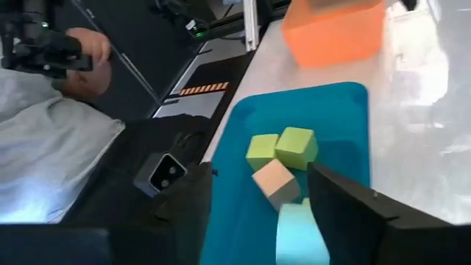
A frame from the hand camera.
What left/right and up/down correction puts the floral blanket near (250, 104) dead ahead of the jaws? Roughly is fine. I don't see the floral blanket anywhere in the frame.
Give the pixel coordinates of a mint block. (301, 235)
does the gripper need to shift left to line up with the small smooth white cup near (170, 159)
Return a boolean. There isn't a small smooth white cup in this view.
